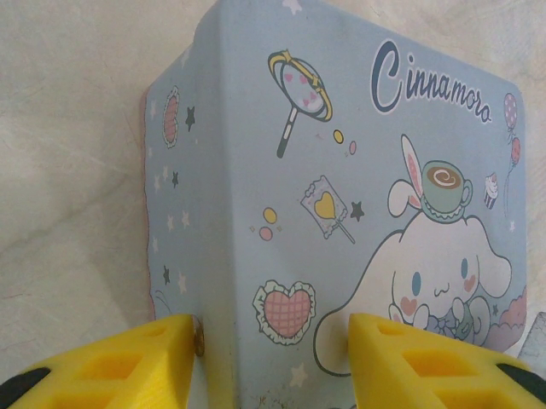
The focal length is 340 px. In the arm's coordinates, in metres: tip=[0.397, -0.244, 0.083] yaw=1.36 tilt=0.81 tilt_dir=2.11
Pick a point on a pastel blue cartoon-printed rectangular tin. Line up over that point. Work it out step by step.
Pastel blue cartoon-printed rectangular tin: at (336, 165)
Going straight down, the gripper lands at: (271, 332)
Error right in the picture ~ 0.015 m
Error up in the picture ~ 0.046 m
Picture right, in the arm's axes = (cos(yaw), sin(yaw)) = (cos(1.36), sin(1.36)) = (0.209, 0.978)
Picture up, in the arm's axes = (-sin(yaw), cos(yaw)) = (-0.978, 0.209)
Move = error right * picture right + error up * picture up = 0.015 * (0.209, 0.978) + 0.046 * (-0.978, 0.209) = (-0.042, 0.024) m
Goal = tip + move = (0.397, -0.244) + (-0.042, 0.024) = (0.355, -0.220) m
Length of the move = sqrt((-0.042)**2 + 0.024**2) = 0.048 m
Lined up before the move (within 0.02 m)? 0.048 >= 0.02, so no
